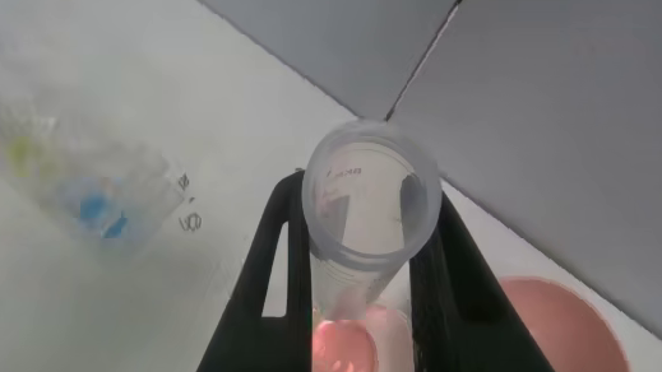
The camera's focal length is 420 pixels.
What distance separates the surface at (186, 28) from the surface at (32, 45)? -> ~0.148 metres
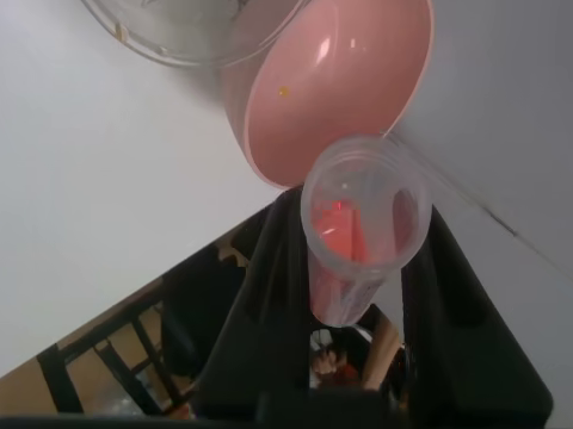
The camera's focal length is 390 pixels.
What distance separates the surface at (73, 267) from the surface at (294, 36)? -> ~0.237 metres
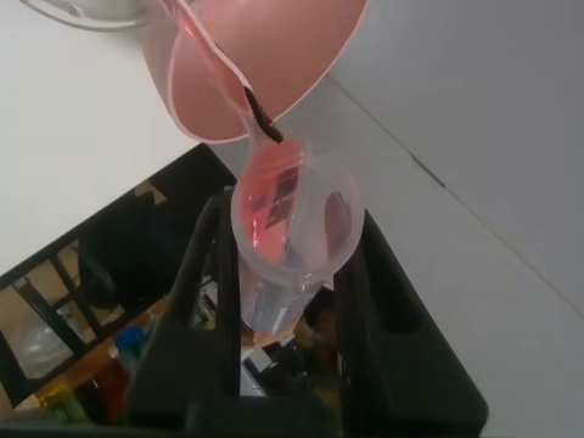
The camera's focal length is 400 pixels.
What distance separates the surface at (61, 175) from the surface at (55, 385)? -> ~0.667 metres
